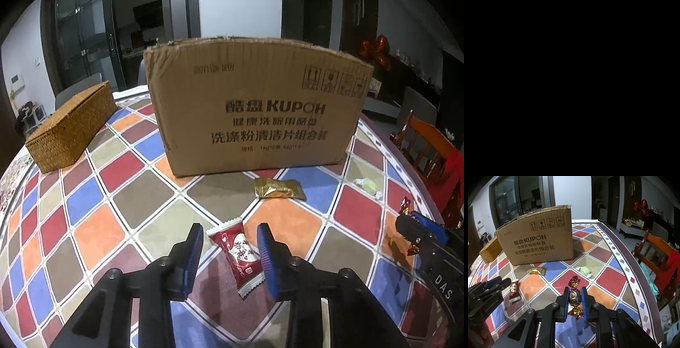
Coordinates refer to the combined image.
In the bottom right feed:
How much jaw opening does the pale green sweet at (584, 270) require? My estimate is 0.020 m.
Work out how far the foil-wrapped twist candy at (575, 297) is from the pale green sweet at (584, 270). I get 0.109 m.
